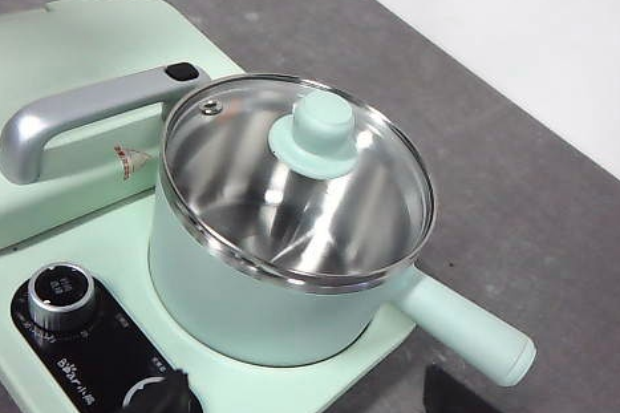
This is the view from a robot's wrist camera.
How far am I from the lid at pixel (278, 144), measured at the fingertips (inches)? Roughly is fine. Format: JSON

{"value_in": 8}

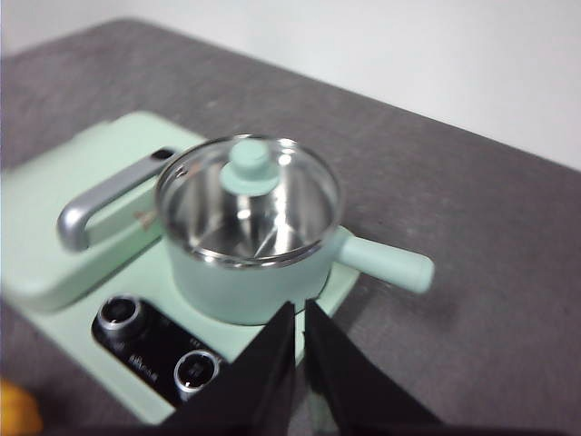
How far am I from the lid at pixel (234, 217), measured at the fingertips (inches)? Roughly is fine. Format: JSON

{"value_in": 11}

